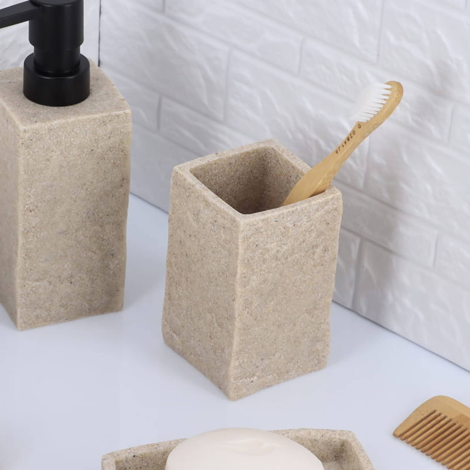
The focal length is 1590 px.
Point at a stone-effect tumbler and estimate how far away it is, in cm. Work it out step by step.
Location: (249, 268)
Edges: (247, 145), (252, 392)
Span in the image = √((252 - 247)² + (392 - 145)²) = 247 px
Physical span ≈ 14.6 cm
Depth = focal length · physical span / span in the image = 1590 · 14.6 / 247 = 94.0 cm
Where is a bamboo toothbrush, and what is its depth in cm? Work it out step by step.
Location: (363, 128)
Edges: (284, 205), (398, 82)
Span in the image = √((398 - 284)² + (205 - 82)²) = 168 px
Physical span ≈ 9.5 cm
Depth = focal length · physical span / span in the image = 1590 · 9.5 / 168 = 89.9 cm
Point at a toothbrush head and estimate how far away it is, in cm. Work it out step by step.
Location: (373, 100)
Edges: (352, 119), (397, 81)
Span in the image = √((397 - 352)² + (119 - 81)²) = 59 px
Physical span ≈ 3.3 cm
Depth = focal length · physical span / span in the image = 1590 · 3.3 / 59 = 88.9 cm
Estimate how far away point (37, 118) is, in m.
0.931
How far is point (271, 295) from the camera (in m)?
0.926
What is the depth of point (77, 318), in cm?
101.0
